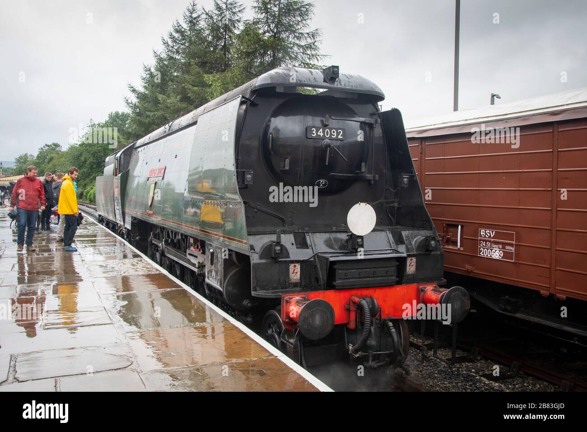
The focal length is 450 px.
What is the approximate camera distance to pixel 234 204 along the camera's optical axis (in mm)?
4957

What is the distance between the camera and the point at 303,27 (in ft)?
62.3

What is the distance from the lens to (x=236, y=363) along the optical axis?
3.90 m

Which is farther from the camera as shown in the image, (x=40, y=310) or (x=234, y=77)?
(x=234, y=77)

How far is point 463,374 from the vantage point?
575 cm

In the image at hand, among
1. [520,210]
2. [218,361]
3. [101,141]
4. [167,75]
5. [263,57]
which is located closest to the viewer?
[218,361]

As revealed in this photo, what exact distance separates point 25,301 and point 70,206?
16.1ft

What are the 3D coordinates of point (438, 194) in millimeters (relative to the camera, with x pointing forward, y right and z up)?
(7363, 2399, 355)

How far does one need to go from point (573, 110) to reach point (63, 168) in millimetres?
67292

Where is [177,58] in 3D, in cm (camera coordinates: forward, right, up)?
(2983, -775, 1057)

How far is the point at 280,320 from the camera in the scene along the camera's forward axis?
4695 mm

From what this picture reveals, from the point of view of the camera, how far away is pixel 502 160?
20.4 ft

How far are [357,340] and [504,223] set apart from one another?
2888 mm

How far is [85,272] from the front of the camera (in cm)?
784

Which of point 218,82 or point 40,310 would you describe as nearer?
point 40,310

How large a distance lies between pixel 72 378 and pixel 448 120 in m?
6.31

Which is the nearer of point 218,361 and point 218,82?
point 218,361

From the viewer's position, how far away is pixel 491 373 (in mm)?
5797

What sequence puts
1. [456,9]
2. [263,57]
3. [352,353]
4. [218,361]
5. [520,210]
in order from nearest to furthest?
[218,361] < [352,353] < [520,210] < [456,9] < [263,57]

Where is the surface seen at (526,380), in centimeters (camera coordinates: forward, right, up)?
(554, 289, -204)

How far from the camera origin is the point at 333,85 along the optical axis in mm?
5336

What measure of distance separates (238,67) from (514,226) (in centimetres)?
1439
